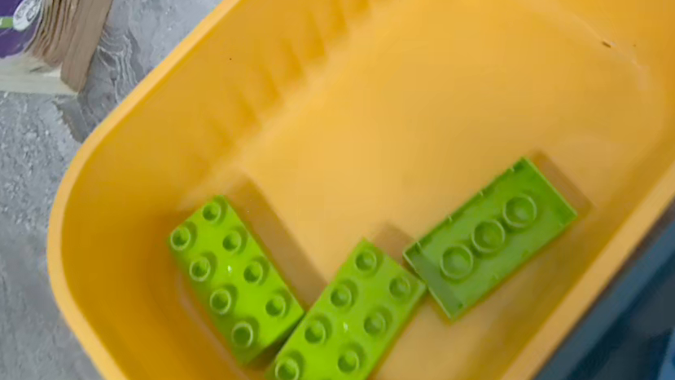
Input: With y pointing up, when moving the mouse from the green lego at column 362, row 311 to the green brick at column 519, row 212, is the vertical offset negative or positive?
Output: positive
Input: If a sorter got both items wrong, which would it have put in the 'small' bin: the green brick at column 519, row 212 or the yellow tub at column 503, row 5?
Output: the yellow tub
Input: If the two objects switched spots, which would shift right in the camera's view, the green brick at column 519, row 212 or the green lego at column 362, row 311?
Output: the green lego
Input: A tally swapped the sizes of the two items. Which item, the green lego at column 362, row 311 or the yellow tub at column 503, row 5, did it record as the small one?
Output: the yellow tub
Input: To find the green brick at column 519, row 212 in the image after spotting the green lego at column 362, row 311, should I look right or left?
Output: right
